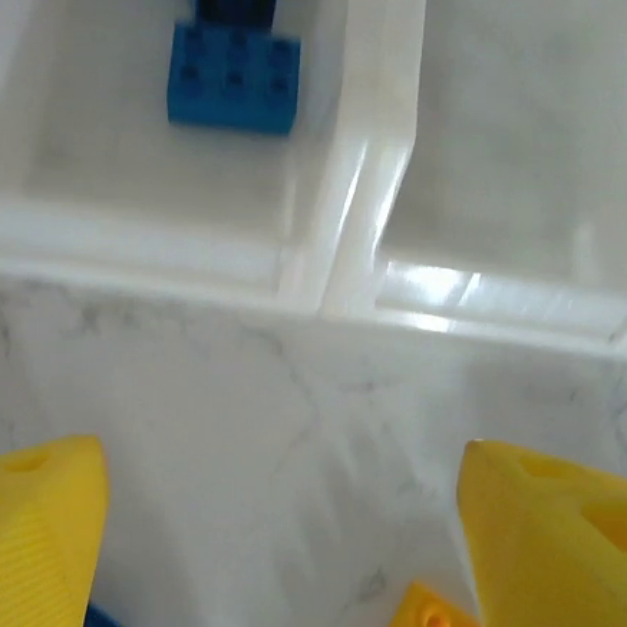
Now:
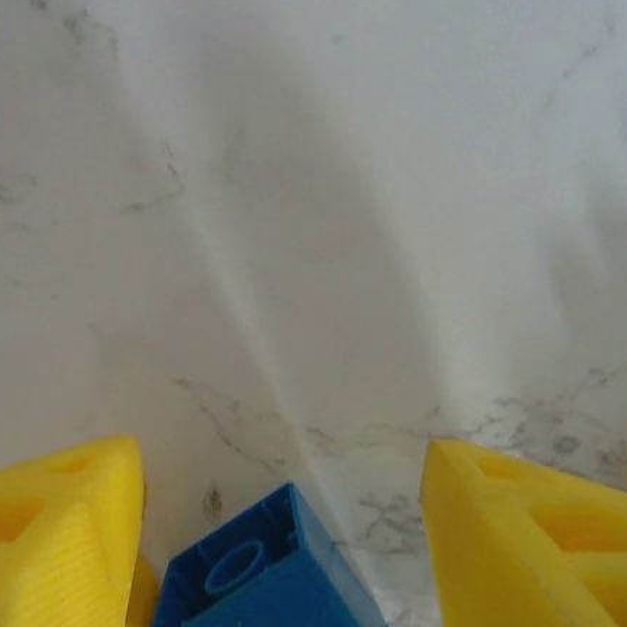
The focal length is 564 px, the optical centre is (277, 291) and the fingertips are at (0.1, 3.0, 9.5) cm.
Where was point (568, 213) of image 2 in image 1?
[289, 533]
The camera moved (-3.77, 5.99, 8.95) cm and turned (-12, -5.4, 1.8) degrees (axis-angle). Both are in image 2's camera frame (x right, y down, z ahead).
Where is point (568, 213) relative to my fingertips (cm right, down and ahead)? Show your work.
Match in image 1: (289, 533)
Lens distortion: small
With the camera's turn undone = (289, 533) rotated by (12, 5.4, -1.8) degrees = (346, 403)
Disparity in x = 346 − 568 = -222 px
Pixels from centre = 346 − 277 = 69 px
Depth = (focal length × move right − pixels from centre × move ahead) ÷ disparity = (564 × (-3.77) − 69 × 8.95) ÷ (-222) = (-2126.28 − 617.55) ÷ (-222) = -2743.83 ÷ (-222) = 12.4 cm
Right of the camera = (x − centre x) × depth ÷ focal length = (568 − 277) × 12.4 ÷ 564 = 6.4 cm
Down from the camera = (y − centre y) × depth ÷ focal length = (213 − 291) × 12.4 ÷ 564 = -1.7 cm
Offset = (right, down, depth) − fingertips = (6.4, -1.7, 12.4) − (0.1, 3.0, 9.5) = (6.3, -4.7, 2.9) cm
Between the fingers? no
